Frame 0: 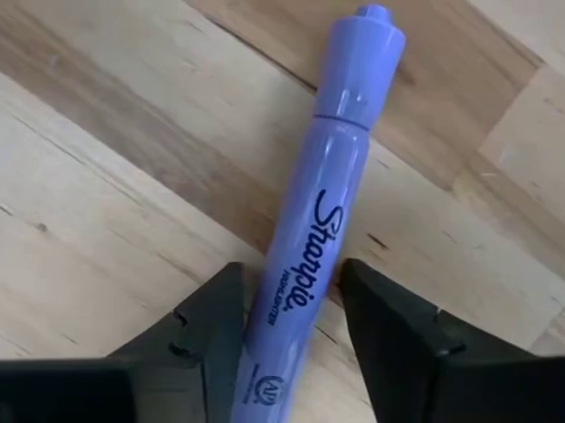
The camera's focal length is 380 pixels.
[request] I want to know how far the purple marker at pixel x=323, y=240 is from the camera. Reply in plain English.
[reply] The picture puts the purple marker at pixel x=323, y=240 at a depth of 3.0 in.
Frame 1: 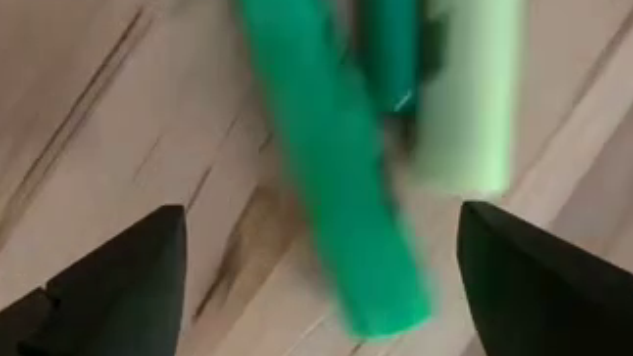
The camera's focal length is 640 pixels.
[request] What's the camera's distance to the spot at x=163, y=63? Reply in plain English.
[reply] The camera sees the spot at x=163, y=63 at a depth of 4.7 in.
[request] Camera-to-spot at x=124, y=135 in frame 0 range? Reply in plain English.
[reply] Looking through the camera, the spot at x=124, y=135 in frame 0 is about 2.8 in away.
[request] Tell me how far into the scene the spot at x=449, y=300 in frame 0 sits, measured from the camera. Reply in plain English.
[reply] The camera's distance to the spot at x=449, y=300 in frame 0 comes out to 3.3 in.
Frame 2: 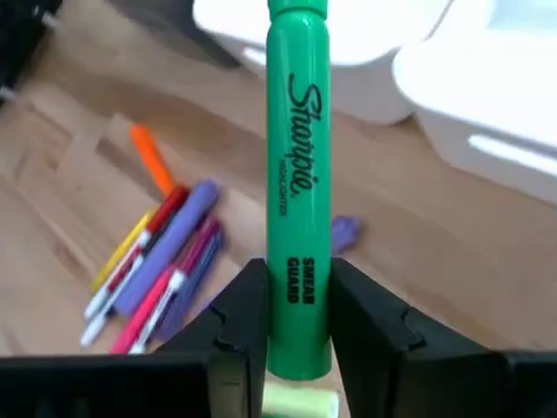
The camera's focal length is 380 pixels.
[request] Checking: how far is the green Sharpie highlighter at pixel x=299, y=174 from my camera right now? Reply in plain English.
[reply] By my estimate, the green Sharpie highlighter at pixel x=299, y=174 is 3.9 in from the camera.
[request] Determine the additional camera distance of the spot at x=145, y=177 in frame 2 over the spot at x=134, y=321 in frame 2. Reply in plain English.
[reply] Relative to the camera, the spot at x=145, y=177 in frame 2 is deeper than the spot at x=134, y=321 in frame 2 by 1.9 in.
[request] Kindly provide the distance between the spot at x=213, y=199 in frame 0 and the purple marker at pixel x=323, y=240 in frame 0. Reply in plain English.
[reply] A string stretched from the spot at x=213, y=199 in frame 0 to the purple marker at pixel x=323, y=240 in frame 0 would measure 0.9 in.
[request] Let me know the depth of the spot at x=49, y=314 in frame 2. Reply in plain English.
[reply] The picture puts the spot at x=49, y=314 in frame 2 at a depth of 13.1 in.
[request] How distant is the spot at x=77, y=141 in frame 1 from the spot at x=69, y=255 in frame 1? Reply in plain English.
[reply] As the crow flies, the spot at x=69, y=255 in frame 1 to the spot at x=77, y=141 in frame 1 is 0.8 in.
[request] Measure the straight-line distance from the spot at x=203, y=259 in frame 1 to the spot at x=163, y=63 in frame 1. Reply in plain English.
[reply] In the real scene, the spot at x=203, y=259 in frame 1 and the spot at x=163, y=63 in frame 1 are separated by 1.5 in, point to point.
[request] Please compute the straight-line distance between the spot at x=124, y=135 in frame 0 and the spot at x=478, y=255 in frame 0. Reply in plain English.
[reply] The distance of the spot at x=124, y=135 in frame 0 from the spot at x=478, y=255 in frame 0 is about 3.0 in.
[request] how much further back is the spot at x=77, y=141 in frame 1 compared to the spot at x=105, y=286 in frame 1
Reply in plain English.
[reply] Depth-wise, the spot at x=77, y=141 in frame 1 exceeds the spot at x=105, y=286 in frame 1 by 1.7 in.
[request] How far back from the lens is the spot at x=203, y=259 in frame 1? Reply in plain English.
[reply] From where the picture was taken, the spot at x=203, y=259 in frame 1 is about 4.9 in away.
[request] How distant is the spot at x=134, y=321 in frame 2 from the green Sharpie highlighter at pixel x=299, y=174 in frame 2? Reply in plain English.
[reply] Going straight from the green Sharpie highlighter at pixel x=299, y=174 in frame 2 to the spot at x=134, y=321 in frame 2 covers 9.0 in.
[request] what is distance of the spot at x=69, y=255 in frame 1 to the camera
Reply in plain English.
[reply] The depth of the spot at x=69, y=255 in frame 1 is 4.7 in.
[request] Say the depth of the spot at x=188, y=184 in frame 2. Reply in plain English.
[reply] The spot at x=188, y=184 in frame 2 lies at roughly 11.8 in from the camera.
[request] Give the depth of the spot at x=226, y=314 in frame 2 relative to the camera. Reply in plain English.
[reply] The z-distance from the camera to the spot at x=226, y=314 in frame 2 is 2.8 in.
